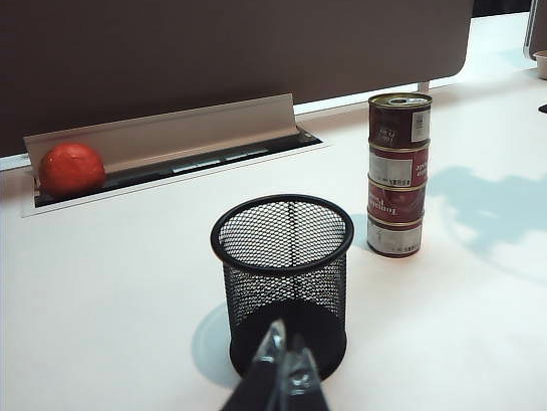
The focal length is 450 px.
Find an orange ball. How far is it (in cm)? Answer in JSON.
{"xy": [71, 169], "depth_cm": 53.6}
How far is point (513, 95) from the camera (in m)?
0.887
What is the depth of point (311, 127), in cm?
74.8
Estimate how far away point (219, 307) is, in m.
0.363
